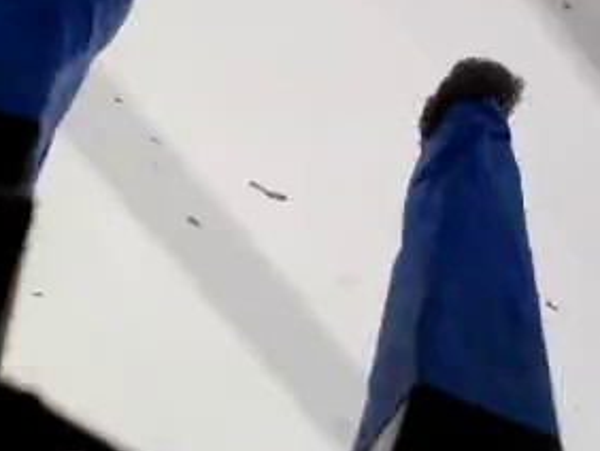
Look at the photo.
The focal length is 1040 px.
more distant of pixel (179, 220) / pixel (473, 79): pixel (179, 220)
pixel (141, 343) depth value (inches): 13.1
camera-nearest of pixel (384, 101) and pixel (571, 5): pixel (571, 5)
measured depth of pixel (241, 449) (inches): 13.7
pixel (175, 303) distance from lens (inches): 12.2
